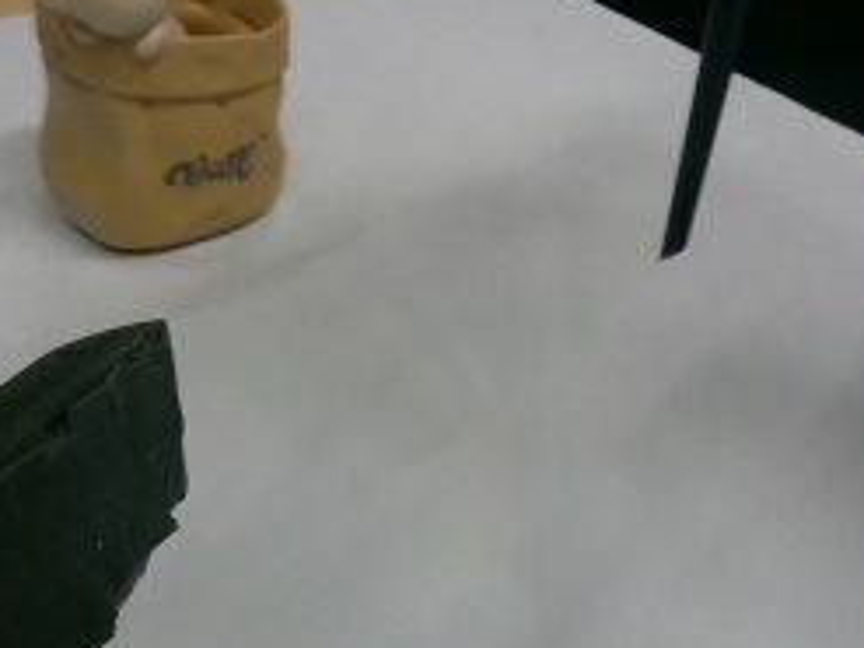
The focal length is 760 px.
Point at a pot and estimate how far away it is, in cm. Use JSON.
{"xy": [162, 99], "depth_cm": 23.0}
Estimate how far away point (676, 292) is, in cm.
31.9
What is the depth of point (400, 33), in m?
0.453
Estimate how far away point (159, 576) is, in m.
0.183
